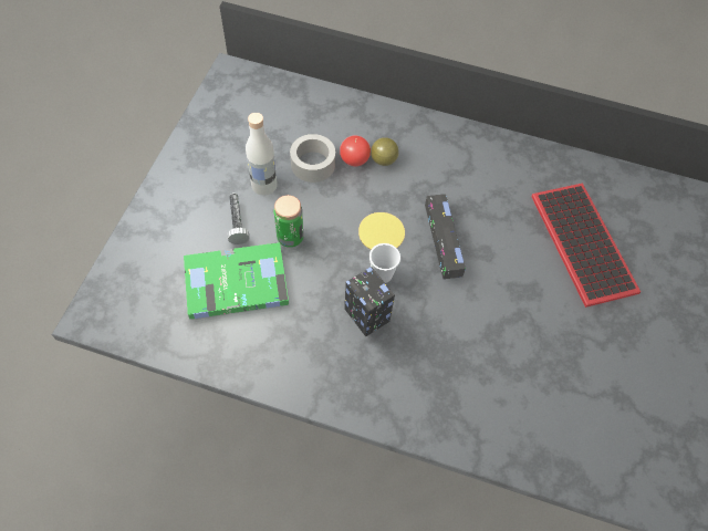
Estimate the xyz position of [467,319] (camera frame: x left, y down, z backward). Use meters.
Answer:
(-0.241, 0.114, -1.449)

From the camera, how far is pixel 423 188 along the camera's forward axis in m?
1.613

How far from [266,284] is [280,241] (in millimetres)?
115

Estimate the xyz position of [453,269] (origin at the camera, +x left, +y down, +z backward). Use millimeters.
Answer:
(-213, 8, -1463)

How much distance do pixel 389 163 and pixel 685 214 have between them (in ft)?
2.315

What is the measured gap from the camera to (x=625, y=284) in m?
1.488

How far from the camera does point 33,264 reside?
98.90 inches

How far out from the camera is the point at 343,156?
1602 mm

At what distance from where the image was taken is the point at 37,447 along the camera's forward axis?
2.188 m

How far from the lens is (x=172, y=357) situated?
1382mm

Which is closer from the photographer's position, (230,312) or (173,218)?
(230,312)

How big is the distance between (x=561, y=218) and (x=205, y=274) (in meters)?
0.813

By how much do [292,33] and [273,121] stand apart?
245mm

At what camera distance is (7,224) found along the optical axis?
259.4 cm

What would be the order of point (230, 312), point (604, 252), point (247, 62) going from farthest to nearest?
point (247, 62), point (604, 252), point (230, 312)

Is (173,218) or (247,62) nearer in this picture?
(173,218)

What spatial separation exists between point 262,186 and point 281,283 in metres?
0.251

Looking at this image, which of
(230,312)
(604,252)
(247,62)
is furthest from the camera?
(247,62)

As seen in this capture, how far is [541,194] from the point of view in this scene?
160.0 cm

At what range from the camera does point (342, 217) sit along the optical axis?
1.565 metres

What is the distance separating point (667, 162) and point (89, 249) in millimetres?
1979

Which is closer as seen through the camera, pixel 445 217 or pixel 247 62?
pixel 445 217

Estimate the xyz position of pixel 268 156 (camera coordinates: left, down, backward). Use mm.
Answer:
(186, -236, -1475)
